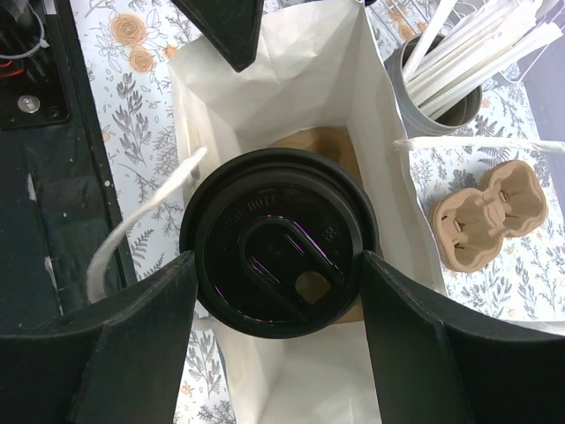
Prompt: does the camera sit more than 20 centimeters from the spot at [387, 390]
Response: no

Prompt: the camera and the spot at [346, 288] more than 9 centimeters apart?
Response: yes

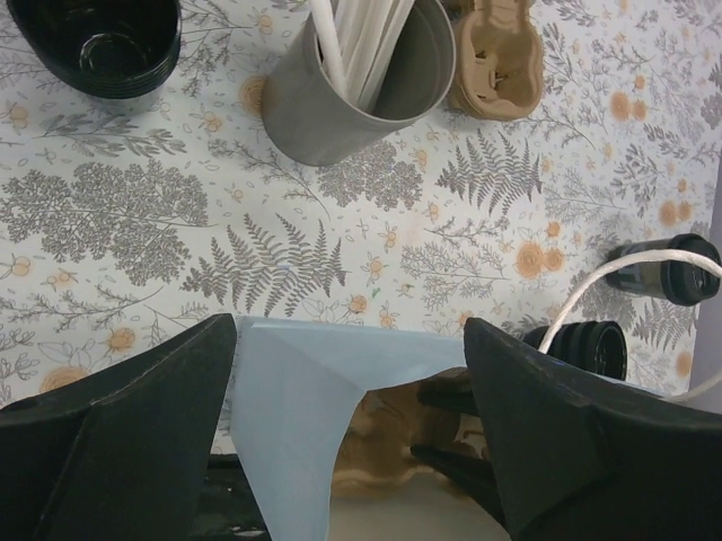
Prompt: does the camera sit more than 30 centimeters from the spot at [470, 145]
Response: yes

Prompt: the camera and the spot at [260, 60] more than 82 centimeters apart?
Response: no

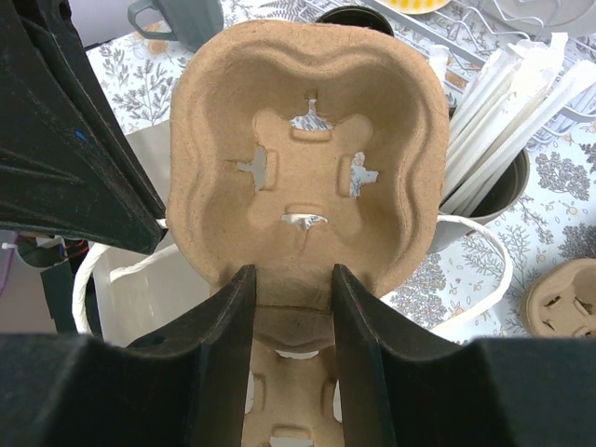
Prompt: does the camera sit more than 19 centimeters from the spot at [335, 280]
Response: no

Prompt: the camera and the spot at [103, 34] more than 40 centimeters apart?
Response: yes

